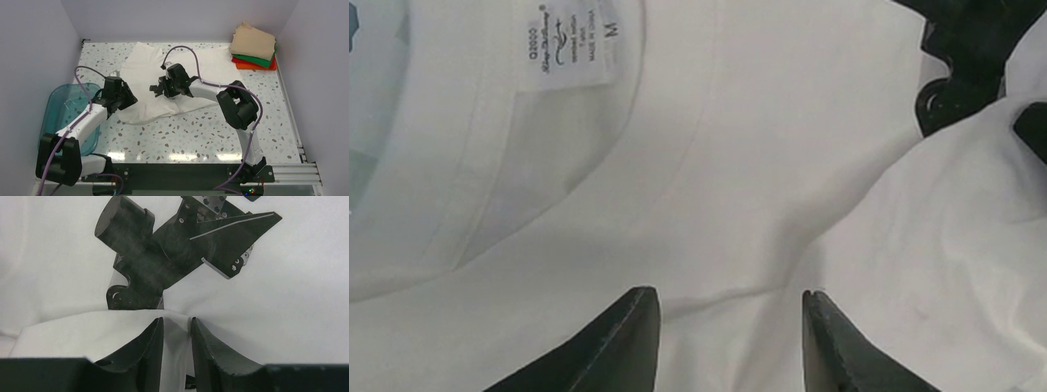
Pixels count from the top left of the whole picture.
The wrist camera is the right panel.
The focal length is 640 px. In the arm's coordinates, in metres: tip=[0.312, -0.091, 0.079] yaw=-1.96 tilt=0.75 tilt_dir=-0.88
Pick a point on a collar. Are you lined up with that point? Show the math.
Collar: at (476, 183)
Where the gripper would land if lowered straight down: (650, 230)
Offset right in the picture ≈ -0.051 m
Offset up in the picture ≈ 0.020 m
Picture right, in the arm's axes = (cos(yaw), sin(yaw)) = (cos(-1.96), sin(-1.96)) = (-0.379, -0.925)
Picture up, in the arm's axes = (-sin(yaw), cos(yaw)) = (0.925, -0.379)
Move = offset right × picture right + offset up × picture up = -0.051 × (-0.379, -0.925) + 0.020 × (0.925, -0.379) = (0.038, 0.040) m
Goal = tip + move = (0.312, -0.091) + (0.038, 0.040) = (0.350, -0.051) m
Distance to move = √(0.038² + 0.040²) = 0.055 m
Lined up (within 0.02 m)? 0.055 ≥ 0.02, so no
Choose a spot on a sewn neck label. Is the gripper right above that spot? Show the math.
Sewn neck label: at (569, 42)
Where the gripper would land if lowered straight down: (650, 230)
Offset right in the picture ≈ -0.024 m
Offset up in the picture ≈ 0.061 m
Picture right, in the arm's axes = (cos(yaw), sin(yaw)) = (cos(-1.96), sin(-1.96)) = (-0.379, -0.925)
Picture up, in the arm's axes = (-sin(yaw), cos(yaw)) = (0.925, -0.379)
Move = offset right × picture right + offset up × picture up = -0.024 × (-0.379, -0.925) + 0.061 × (0.925, -0.379) = (0.066, -0.001) m
Goal = tip + move = (0.312, -0.091) + (0.066, -0.001) = (0.378, -0.092) m
Distance to move = √(0.066² + (-0.001)²) = 0.066 m
Lined up (within 0.02 m)? 0.066 ≥ 0.02, so no
